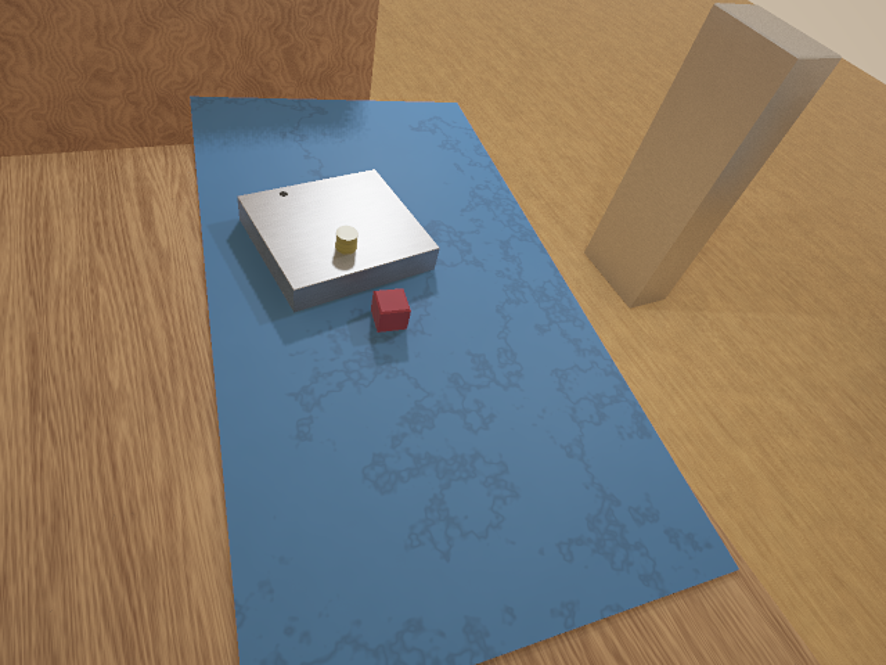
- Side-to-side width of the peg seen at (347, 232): 19 millimeters
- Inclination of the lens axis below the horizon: 49 degrees
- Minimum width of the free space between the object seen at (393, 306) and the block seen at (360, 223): 23 millimeters
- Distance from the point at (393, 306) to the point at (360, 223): 103 millimeters
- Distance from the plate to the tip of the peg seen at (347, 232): 16 millimeters
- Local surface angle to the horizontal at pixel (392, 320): 90 degrees
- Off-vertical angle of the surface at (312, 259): 90 degrees
